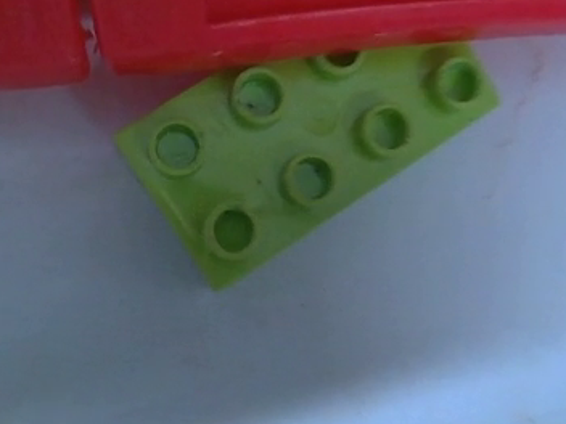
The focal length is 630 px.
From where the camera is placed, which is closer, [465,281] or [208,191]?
[208,191]

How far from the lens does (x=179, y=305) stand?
125mm

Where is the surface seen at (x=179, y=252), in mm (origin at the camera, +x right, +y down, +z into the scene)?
(-20, 8, 125)

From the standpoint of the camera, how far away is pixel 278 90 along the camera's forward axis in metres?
0.11

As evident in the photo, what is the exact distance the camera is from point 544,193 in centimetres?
14.2

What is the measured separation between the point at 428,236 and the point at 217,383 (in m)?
0.05

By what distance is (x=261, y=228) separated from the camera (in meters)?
0.11

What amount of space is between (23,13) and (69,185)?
0.133ft

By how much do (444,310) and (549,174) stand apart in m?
0.04

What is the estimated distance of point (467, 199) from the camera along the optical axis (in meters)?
0.14

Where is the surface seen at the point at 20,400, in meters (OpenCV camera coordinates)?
(-0.050, 0.036, 0.118)

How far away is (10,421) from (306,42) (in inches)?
3.46

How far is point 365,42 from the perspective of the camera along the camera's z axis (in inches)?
3.97

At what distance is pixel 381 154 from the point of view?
4.37 inches

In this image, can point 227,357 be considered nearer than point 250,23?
No

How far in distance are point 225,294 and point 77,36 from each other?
57mm

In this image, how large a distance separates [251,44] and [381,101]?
3.0 centimetres

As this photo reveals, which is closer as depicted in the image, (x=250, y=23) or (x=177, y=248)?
(x=250, y=23)

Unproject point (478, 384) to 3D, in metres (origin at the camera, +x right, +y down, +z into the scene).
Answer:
(0.044, 0.038, 0.137)

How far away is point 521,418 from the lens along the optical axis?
0.14 meters

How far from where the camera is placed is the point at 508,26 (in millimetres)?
100
